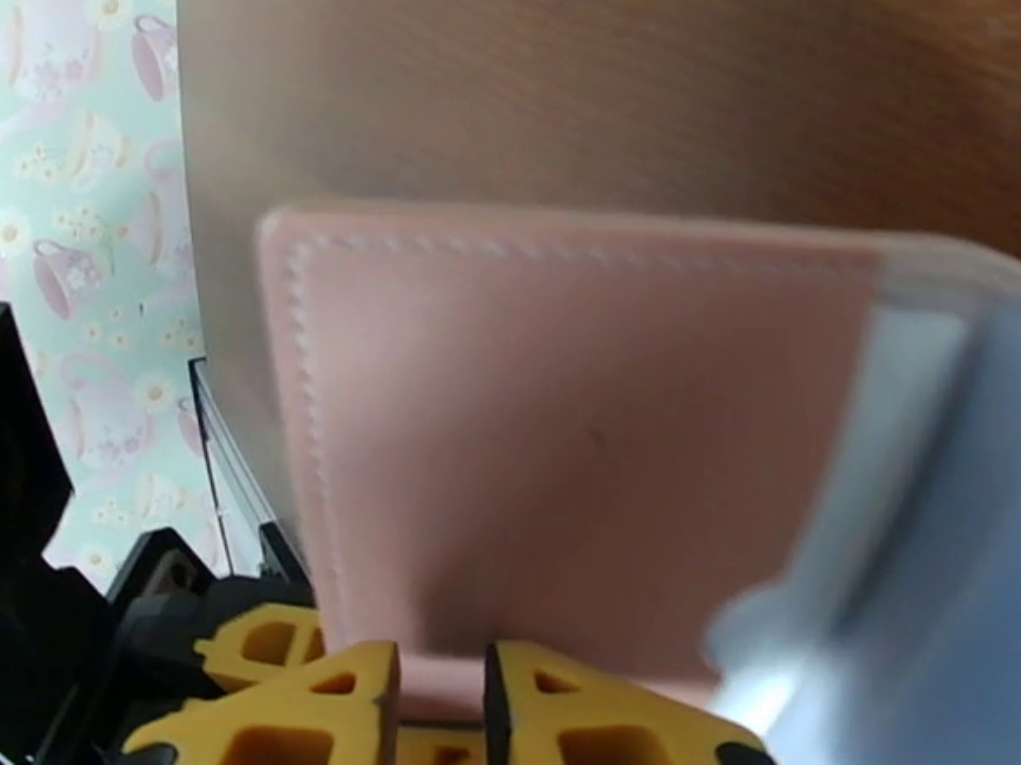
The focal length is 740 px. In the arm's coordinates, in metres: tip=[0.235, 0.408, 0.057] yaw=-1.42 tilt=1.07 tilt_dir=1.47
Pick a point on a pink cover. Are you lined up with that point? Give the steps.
Pink cover: pixel (560, 424)
Where the gripper would land if lowered vertically: (485, 647)
Gap right in the image ≈ 0.011 m
Gap up in the image ≈ 0.038 m
Image right, in the arm's axes = (cos(yaw), sin(yaw)) = (cos(-1.42), sin(-1.42)) = (0.150, -0.989)
Image up, in the arm's axes = (-sin(yaw), cos(yaw)) = (0.989, 0.150)
Move = gap right × image right + gap up × image up = 0.011 × (0.150, -0.989) + 0.038 × (0.989, 0.150) = (0.039, -0.005) m
Target = tip + move = (0.235, 0.408) + (0.039, -0.005) = (0.274, 0.403) m
Distance to move = √(0.039² + (-0.005)²) = 0.039 m
Lined up (within 0.02 m)? 0.039 ≥ 0.02, so no
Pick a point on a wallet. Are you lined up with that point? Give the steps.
Wallet: pixel (837, 487)
Where the gripper would land if lowered vertically: (485, 647)
Gap right in the image ≈ 0.029 m
Gap up in the image ≈ 0.029 m
Image right, in the arm's axes = (cos(yaw), sin(yaw)) = (cos(-1.42), sin(-1.42)) = (0.150, -0.989)
Image up, in the arm's axes = (-sin(yaw), cos(yaw)) = (0.989, 0.150)
Move = gap right × image right + gap up × image up = 0.029 × (0.150, -0.989) + 0.029 × (0.989, 0.150) = (0.033, -0.024) m
Target = tip + move = (0.235, 0.408) + (0.033, -0.024) = (0.268, 0.384) m
Distance to move = √(0.033² + (-0.024)²) = 0.041 m
Lined up (within 0.02 m)? 0.041 ≥ 0.02, so no
